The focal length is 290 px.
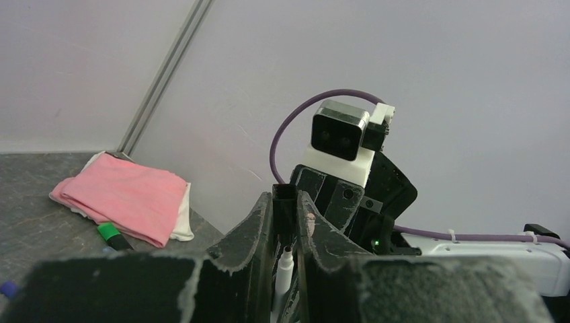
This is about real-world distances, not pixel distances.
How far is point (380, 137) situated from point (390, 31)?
517mm

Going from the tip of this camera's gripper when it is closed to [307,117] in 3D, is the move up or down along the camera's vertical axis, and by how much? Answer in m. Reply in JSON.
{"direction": "up", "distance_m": 0.128}

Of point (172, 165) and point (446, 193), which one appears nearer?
point (446, 193)

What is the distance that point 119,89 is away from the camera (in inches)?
28.13

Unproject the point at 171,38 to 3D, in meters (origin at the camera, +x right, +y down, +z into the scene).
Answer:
(-0.309, -0.324, 0.758)

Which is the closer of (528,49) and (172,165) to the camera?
(528,49)

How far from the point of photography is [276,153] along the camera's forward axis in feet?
2.415

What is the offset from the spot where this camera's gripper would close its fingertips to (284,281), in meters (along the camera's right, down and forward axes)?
(-0.001, 0.052, 0.022)

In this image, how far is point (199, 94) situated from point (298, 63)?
0.913ft

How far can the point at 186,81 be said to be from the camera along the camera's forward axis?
788mm

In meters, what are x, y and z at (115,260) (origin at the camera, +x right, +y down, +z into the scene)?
(-0.020, 0.011, 0.034)

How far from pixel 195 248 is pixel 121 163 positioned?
0.270m

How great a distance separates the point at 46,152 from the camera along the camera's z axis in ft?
2.107

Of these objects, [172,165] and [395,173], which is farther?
[172,165]

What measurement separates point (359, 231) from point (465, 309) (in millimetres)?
236

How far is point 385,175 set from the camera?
0.299m

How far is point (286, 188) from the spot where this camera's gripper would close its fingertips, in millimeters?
7

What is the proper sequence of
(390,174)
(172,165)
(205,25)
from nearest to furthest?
(390,174)
(205,25)
(172,165)

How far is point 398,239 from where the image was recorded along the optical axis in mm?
339

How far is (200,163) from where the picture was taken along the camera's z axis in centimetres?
79.2

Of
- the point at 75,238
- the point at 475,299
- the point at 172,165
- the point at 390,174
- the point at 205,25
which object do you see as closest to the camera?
the point at 475,299

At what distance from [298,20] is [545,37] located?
0.510 m

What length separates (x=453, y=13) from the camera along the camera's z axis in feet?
2.000

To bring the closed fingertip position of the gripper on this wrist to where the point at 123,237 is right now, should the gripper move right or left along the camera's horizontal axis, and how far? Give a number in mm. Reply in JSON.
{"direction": "left", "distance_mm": 291}

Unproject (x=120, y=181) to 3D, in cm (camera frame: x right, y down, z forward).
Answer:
(-35.7, 4.0, 61.1)

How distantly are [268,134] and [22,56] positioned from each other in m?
0.488

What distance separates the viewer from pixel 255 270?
63 mm
